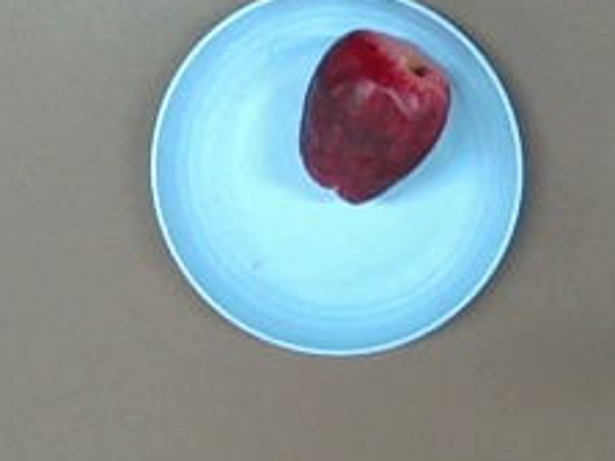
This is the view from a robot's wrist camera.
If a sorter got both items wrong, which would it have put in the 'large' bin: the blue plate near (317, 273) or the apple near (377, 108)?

the apple

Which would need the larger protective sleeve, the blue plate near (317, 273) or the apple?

the blue plate

